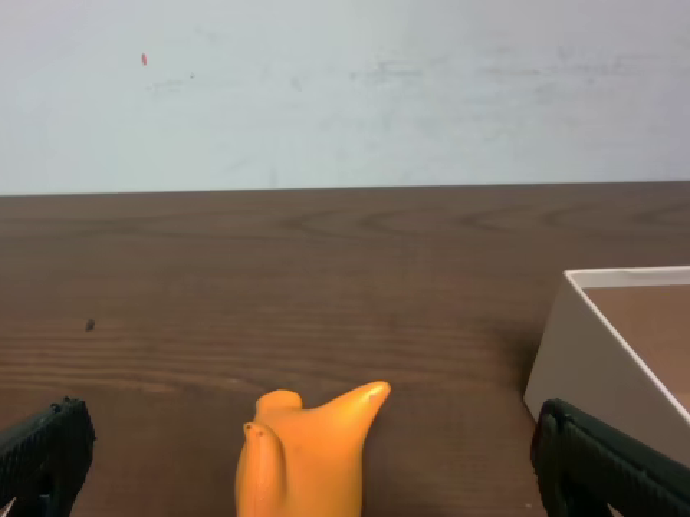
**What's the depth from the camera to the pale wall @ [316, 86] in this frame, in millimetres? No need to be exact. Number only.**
546

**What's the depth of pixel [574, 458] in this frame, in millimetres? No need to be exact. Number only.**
83

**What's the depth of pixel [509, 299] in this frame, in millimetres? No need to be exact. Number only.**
413

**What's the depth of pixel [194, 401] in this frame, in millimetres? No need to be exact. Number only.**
307

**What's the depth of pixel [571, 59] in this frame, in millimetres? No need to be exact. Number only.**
552

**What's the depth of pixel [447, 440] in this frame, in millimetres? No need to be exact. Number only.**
290

